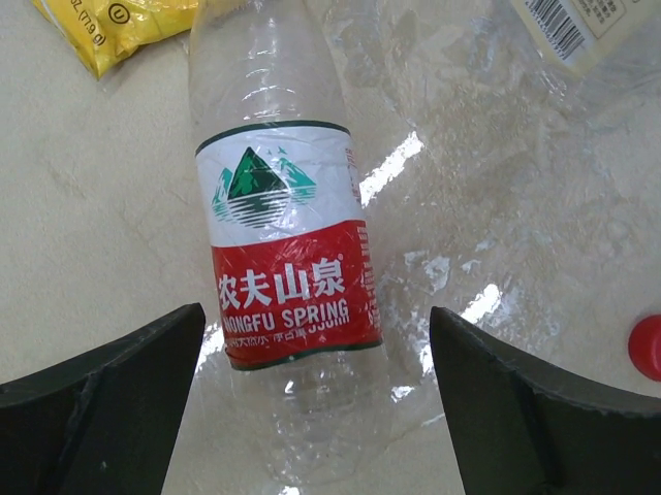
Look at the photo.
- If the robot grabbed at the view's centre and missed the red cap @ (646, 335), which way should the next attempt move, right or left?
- Right
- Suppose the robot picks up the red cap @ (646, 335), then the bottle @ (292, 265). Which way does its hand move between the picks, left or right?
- Left
